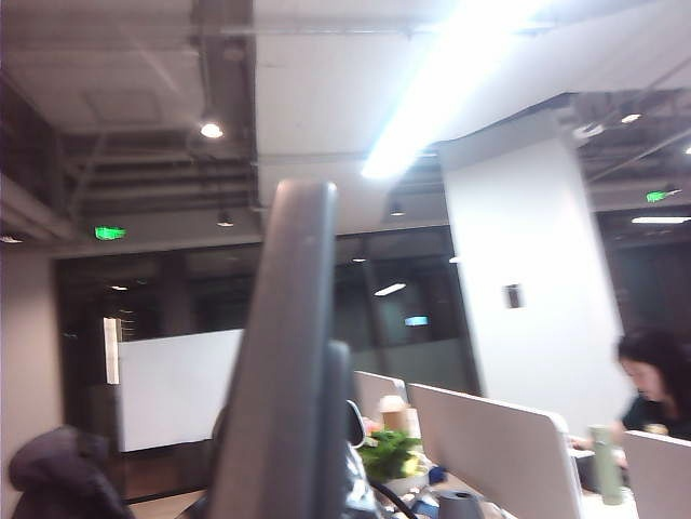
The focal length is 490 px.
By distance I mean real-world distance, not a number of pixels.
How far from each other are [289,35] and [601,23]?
1899 mm

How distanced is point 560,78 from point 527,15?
94.7 cm

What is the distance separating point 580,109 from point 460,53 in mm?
1957

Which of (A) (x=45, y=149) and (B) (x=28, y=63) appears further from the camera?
(A) (x=45, y=149)

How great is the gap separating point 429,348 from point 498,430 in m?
3.648

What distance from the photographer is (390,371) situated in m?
4.950

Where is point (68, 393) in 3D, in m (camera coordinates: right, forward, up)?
(-2.559, 4.456, -1.219)

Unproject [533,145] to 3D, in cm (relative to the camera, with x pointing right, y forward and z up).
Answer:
(160.9, 435.4, 99.3)

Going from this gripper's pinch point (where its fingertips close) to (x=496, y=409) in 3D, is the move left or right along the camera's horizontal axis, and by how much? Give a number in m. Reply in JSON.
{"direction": "right", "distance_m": 0.438}

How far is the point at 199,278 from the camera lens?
16.530ft

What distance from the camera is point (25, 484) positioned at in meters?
1.352

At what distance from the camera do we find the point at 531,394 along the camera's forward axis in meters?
4.156

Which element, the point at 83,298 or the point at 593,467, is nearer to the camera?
the point at 593,467

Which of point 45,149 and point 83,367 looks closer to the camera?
point 45,149

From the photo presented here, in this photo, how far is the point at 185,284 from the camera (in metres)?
5.008

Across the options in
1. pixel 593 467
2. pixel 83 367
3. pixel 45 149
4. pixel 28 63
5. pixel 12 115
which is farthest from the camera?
pixel 83 367

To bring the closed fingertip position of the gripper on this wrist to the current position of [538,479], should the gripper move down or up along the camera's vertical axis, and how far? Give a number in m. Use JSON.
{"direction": "down", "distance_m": 0.529}

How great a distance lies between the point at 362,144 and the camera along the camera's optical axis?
4.034m

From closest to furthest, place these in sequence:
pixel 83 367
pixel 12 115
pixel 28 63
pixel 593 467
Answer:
pixel 593 467 → pixel 28 63 → pixel 12 115 → pixel 83 367

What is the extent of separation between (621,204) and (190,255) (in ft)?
15.019

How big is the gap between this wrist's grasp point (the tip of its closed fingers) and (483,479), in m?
1.707

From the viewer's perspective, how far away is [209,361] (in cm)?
405.6

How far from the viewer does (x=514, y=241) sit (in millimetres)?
4415

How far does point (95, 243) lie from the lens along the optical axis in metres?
4.837

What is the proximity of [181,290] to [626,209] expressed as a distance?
186.58 inches

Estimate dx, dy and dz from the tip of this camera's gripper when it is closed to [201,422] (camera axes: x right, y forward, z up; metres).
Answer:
(-1.199, 3.863, -1.281)

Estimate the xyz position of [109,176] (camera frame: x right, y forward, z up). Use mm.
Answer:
(-2137, 4353, 715)
